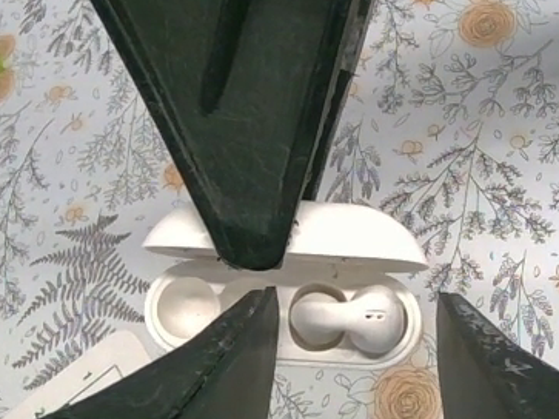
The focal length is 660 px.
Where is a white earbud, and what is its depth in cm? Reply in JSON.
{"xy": [367, 321], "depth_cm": 15.2}
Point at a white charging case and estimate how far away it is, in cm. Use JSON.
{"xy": [353, 247], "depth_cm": 14.5}
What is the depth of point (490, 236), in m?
0.396
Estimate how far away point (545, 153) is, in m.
0.410
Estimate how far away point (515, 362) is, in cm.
10.1
